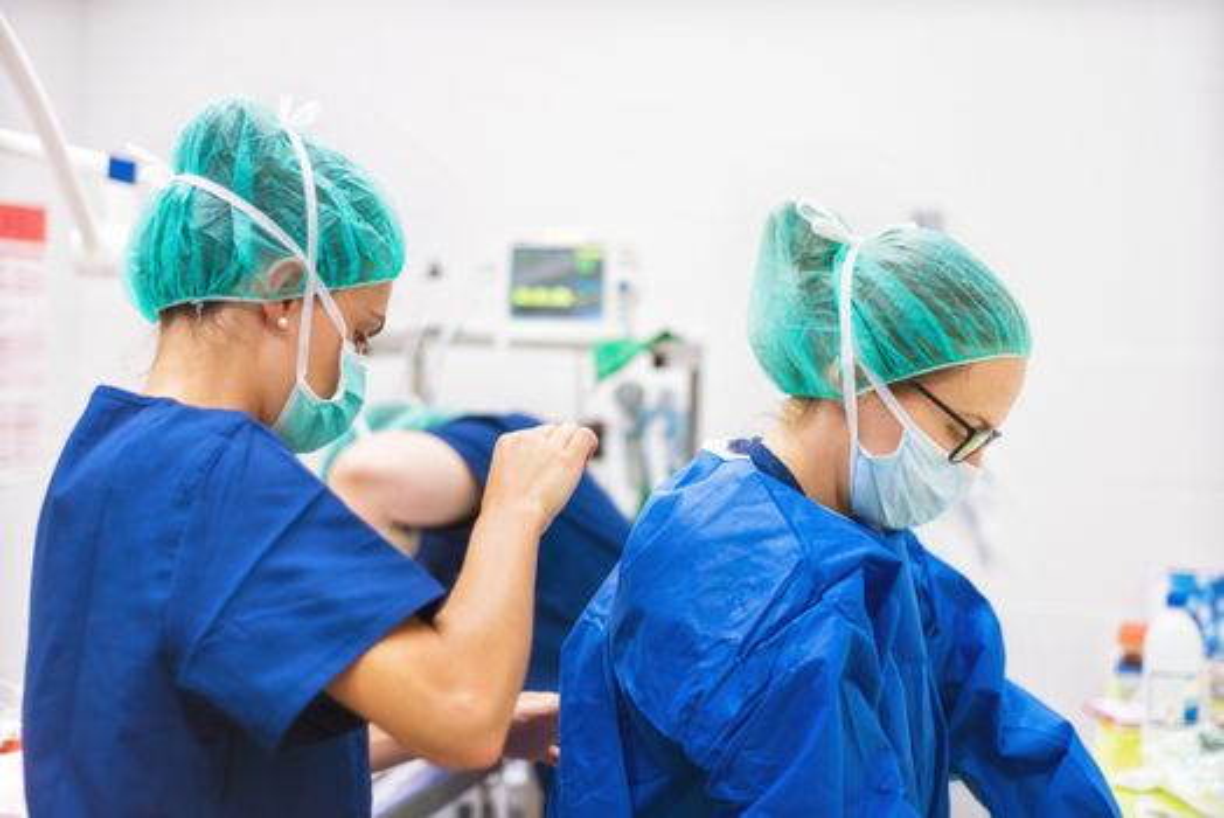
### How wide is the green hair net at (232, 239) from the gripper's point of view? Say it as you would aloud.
twenty-two centimetres

